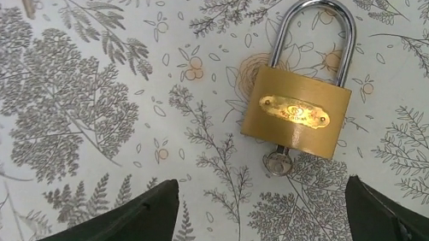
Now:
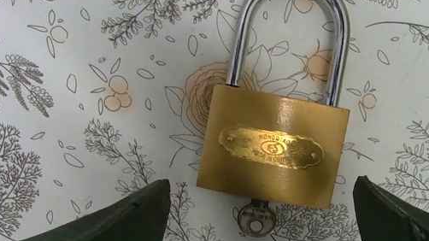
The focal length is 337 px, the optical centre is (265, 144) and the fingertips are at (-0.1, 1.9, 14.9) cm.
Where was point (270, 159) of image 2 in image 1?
[293, 118]
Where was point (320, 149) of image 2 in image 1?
[328, 116]
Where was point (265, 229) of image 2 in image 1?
[284, 170]
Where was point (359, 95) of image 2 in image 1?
[361, 83]
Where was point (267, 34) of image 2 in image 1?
[299, 37]
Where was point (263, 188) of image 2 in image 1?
[286, 137]
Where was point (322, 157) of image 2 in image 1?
[329, 122]
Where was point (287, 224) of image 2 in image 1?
[301, 172]
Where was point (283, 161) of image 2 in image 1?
[301, 121]
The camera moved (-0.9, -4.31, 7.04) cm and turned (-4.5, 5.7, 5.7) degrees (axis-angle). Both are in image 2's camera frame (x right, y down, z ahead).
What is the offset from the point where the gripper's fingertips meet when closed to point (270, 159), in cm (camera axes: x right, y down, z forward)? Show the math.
Same point in image 1: (293, 118)
Lens distortion: small
With the camera's turn undone = (293, 118) rotated by (4.5, -5.7, -5.7) degrees = (255, 90)
Shift in y = 90 − 159 = -69 px
Pixels from centre = 90 − 144 = -54 px
Depth = (focal length × move down − pixels from centre × move ahead) / shift = (337 × (-4.31) − (-54) × 7.04) / (-69) = (-1452.47 − (-380.16)) / (-69) = -1072.31 / (-69) = 15.5 cm
Right of the camera = (x − centre x) × depth / focal length = (270 − 265) × 15.5 / 337 = 0.2 cm
Down from the camera = (y − centre y) × depth / focal length = (159 − 144) × 15.5 / 337 = 0.7 cm
From the fingertips = (right, down, depth) − fingertips = (0.2, 0.7, 15.5) − (-0.1, 1.9, 14.9) = (0.3, -1.2, 0.6) cm
If I closed now, would that point be between the fingertips? maybe
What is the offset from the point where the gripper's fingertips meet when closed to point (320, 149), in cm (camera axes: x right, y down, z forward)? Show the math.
Same point in image 1: (328, 116)
Lens distortion: small
With the camera's turn undone = (328, 116) rotated by (4.5, -5.7, -5.7) degrees = (290, 85)
Shift in y = 85 − 149 = -64 px
Pixels from centre = 85 − 144 = -59 px
Depth = (focal length × move down − pixels from centre × move ahead) / shift = (337 × (-4.31) − (-59) × 7.04) / (-64) = (-1452.47 − (-415.36)) / (-64) = -1037.11 / (-64) = 16.2 cm
Right of the camera = (x − centre x) × depth / focal length = (320 − 265) × 16.2 / 337 = 2.6 cm
Down from the camera = (y − centre y) × depth / focal length = (149 − 144) × 16.2 / 337 = 0.2 cm
From the fingertips = (right, down, depth) − fingertips = (2.6, 0.2, 16.2) − (-0.1, 1.9, 14.9) = (2.7, -1.7, 1.3) cm
If I closed now, would that point be between the fingertips? no
